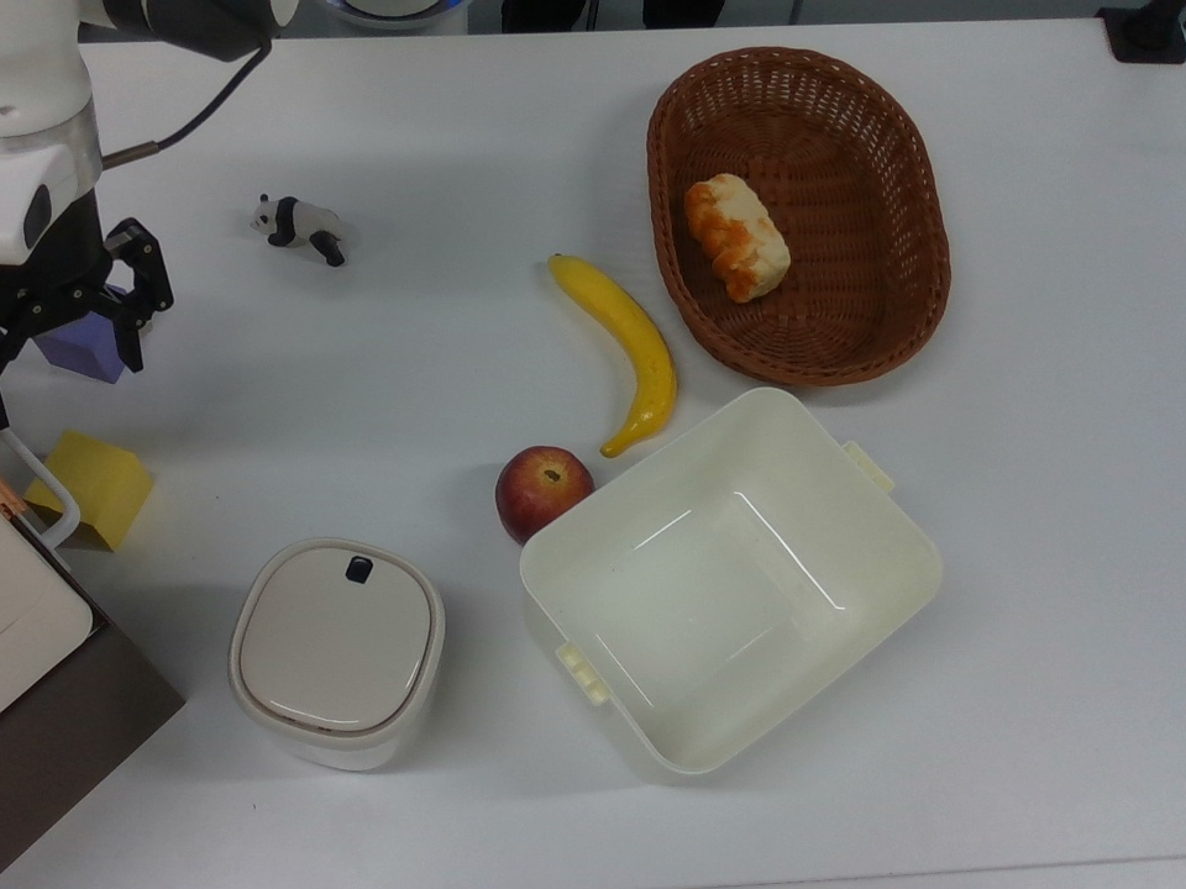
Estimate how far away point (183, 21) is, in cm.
55.6
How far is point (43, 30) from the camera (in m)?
0.507
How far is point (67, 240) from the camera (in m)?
0.600
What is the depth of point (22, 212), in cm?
52.9
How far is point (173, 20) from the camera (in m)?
0.558
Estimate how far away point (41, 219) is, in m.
0.549
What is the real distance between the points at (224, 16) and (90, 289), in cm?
19.4
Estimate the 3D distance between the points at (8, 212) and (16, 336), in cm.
13.3
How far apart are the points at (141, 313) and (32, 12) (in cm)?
23.7
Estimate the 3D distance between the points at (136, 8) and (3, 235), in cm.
13.7
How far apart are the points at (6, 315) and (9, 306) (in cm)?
0.6
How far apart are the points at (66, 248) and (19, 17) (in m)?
0.139
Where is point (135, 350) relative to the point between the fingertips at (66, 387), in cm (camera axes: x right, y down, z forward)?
4.4, -2.5, 0.5
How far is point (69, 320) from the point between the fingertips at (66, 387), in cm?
6.5
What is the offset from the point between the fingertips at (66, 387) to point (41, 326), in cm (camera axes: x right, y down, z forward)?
0.8, -3.3, -6.1
